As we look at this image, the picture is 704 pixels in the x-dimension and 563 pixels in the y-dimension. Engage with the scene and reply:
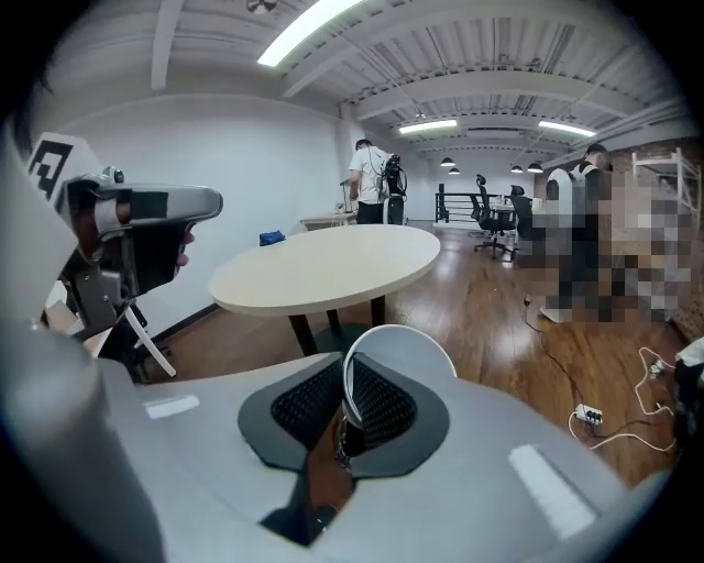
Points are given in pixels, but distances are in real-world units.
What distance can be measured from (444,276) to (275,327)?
1899 millimetres

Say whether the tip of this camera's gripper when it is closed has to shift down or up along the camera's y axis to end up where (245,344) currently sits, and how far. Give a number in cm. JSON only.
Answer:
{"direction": "down", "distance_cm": 51.1}

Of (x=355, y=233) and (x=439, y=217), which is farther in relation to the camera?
(x=439, y=217)

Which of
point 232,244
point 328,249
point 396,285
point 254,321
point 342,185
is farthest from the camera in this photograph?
point 342,185

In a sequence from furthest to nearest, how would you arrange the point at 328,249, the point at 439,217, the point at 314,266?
the point at 439,217 → the point at 328,249 → the point at 314,266

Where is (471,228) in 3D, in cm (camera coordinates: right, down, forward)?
(318.4, -134.9, 379.9)

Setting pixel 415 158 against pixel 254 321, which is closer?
pixel 254 321

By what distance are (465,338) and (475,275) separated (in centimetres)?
109.2

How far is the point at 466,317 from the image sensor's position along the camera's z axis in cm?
118.3

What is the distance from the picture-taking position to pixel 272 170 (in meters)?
1.934

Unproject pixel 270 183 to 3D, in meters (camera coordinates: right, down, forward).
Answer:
(-1.144, -1.317, 1.965)

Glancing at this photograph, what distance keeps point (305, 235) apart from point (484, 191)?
9.227ft

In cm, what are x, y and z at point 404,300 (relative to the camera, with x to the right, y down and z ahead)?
(49.0, 21.5, 153.2)

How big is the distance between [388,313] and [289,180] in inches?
90.45

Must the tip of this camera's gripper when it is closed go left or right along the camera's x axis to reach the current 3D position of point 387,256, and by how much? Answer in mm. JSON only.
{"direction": "right", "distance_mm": 113}

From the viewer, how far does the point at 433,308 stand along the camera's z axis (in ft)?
4.447

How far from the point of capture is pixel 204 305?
1.622 m

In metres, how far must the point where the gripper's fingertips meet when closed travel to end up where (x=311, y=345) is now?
0.780

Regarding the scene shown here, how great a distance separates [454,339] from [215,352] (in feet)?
6.338

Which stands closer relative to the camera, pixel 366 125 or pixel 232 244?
pixel 232 244

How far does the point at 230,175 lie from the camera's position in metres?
1.547

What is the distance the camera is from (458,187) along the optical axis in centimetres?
499.5

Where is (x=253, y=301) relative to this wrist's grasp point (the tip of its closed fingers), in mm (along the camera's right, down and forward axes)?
(-222, 2, 241)

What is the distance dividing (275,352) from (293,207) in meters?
2.063

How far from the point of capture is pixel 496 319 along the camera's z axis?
107.5cm

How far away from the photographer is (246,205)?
1.810 meters

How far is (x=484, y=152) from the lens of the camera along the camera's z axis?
12.756 feet
